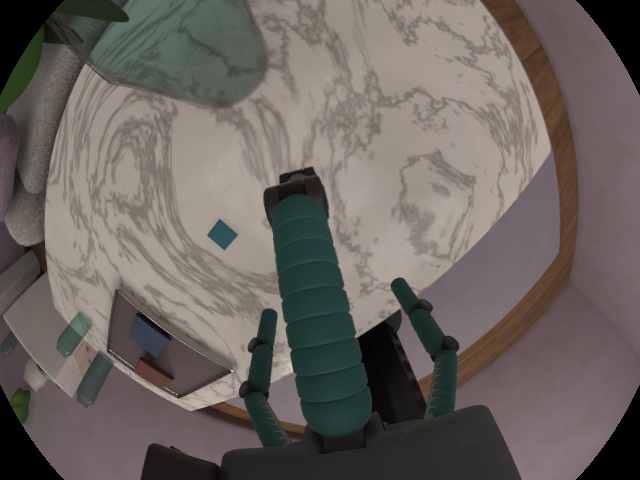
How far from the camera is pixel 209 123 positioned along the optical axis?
275 millimetres

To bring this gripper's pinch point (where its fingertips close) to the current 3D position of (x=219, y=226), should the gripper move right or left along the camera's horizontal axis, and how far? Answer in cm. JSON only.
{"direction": "left", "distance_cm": 18.4}

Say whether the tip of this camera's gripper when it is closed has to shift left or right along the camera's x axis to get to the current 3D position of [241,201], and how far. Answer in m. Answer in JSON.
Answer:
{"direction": "left", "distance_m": 0.137}

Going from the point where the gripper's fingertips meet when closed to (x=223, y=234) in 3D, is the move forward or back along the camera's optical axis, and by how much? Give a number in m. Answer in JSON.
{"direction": "forward", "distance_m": 0.183}

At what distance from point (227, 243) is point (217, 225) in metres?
0.039

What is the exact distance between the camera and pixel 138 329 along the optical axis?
43.9 cm

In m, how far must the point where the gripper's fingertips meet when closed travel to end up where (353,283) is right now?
0.271

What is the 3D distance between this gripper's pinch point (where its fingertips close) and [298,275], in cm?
13.1

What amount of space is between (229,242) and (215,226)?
1.56 inches

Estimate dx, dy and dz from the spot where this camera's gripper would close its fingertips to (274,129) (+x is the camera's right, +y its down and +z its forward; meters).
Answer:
(-0.075, -0.195, 0.118)

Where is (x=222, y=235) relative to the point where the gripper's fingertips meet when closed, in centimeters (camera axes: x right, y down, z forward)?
(-18.2, -3.2, 18.3)

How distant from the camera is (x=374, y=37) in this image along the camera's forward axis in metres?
0.228

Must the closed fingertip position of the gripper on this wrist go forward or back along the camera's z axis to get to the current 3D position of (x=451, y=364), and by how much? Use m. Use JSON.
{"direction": "back", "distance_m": 0.080}

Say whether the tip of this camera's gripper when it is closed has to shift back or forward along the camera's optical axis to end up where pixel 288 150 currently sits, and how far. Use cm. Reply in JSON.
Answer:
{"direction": "forward", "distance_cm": 13.5}

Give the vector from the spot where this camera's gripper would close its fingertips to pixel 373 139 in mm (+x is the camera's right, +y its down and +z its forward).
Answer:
(83, -187, 136)

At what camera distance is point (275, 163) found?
1.038 ft

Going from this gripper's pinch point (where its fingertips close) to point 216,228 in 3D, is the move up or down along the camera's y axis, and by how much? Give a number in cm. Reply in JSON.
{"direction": "up", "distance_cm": 4.5}

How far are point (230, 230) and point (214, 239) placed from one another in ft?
0.130

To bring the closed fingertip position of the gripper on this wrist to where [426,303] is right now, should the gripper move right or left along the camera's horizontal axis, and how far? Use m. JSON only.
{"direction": "right", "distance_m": 0.081}

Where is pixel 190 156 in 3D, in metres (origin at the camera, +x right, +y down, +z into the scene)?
(-0.220, -0.142, 0.294)
